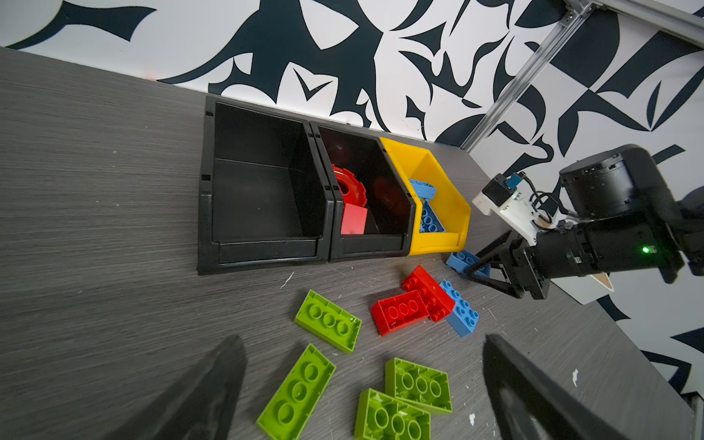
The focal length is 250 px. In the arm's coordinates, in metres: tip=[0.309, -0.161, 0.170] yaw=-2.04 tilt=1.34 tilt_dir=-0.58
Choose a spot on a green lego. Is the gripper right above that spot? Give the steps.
Green lego: pixel (282, 420)
Where the gripper would land: (274, 429)
Offset right in the image ~ 0.005 m
Offset up in the image ~ 0.006 m
Image right, in the arm's axes = (cos(yaw), sin(yaw)) = (cos(-2.04), sin(-2.04)) = (-0.452, -0.892)
Image up, in the arm's axes = (-sin(yaw), cos(yaw)) = (0.892, -0.452)
Move = offset right * image right + offset up * image up = 0.005 * (-0.452, -0.892) + 0.006 * (0.892, -0.452) = (0.003, -0.007) m
Goal = tip + move = (0.309, -0.161) + (0.003, -0.007) = (0.312, -0.168) m
Distance to move = sqrt(0.003**2 + (-0.007)**2) = 0.008 m
Lined up (within 0.02 m)? 0.008 < 0.02, so yes
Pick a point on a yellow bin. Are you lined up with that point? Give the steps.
Yellow bin: pixel (414, 161)
Where the gripper would land: (274, 429)
Offset right in the image ~ 0.164 m
Offset up in the image ~ 0.378 m
Image right, in the arm's axes = (cos(yaw), sin(yaw)) = (cos(-2.04), sin(-2.04)) = (-0.452, -0.892)
Image up, in the arm's axes = (-sin(yaw), cos(yaw)) = (0.892, -0.452)
Move = offset right * image right + offset up * image up = 0.164 * (-0.452, -0.892) + 0.378 * (0.892, -0.452) = (0.263, -0.317) m
Goal = tip + move = (0.309, -0.161) + (0.263, -0.317) = (0.572, -0.478) m
Distance to move = sqrt(0.263**2 + (-0.317)**2) = 0.412 m
Lined up (within 0.02 m)? 0.412 >= 0.02, so no
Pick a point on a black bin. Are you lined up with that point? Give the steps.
Black bin: pixel (265, 200)
Where the gripper would land: (274, 429)
Offset right in the image ~ -0.065 m
Offset up in the image ~ 0.218 m
Image right, in the arm's axes = (cos(yaw), sin(yaw)) = (cos(-2.04), sin(-2.04)) = (-0.452, -0.892)
Image up, in the arm's axes = (-sin(yaw), cos(yaw)) = (0.892, -0.452)
Move = offset right * image right + offset up * image up = -0.065 * (-0.452, -0.892) + 0.218 * (0.892, -0.452) = (0.224, -0.041) m
Goal = tip + move = (0.309, -0.161) + (0.224, -0.041) = (0.533, -0.202) m
Distance to move = sqrt(0.224**2 + (-0.041)**2) = 0.228 m
Lined up (within 0.02 m)? 0.228 >= 0.02, so no
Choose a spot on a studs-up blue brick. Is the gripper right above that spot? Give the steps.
Studs-up blue brick: pixel (463, 318)
Where the gripper would land: (274, 429)
Offset right in the image ~ 0.218 m
Offset up in the image ~ 0.117 m
Image right, in the arm's axes = (cos(yaw), sin(yaw)) = (cos(-2.04), sin(-2.04)) = (-0.452, -0.892)
Image up, in the arm's axes = (-sin(yaw), cos(yaw)) = (0.892, -0.452)
Move = offset right * image right + offset up * image up = 0.218 * (-0.452, -0.892) + 0.117 * (0.892, -0.452) = (0.006, -0.247) m
Goal = tip + move = (0.309, -0.161) + (0.006, -0.247) = (0.315, -0.408) m
Distance to move = sqrt(0.006**2 + (-0.247)**2) = 0.247 m
Lined up (within 0.02 m)? 0.247 >= 0.02, so no
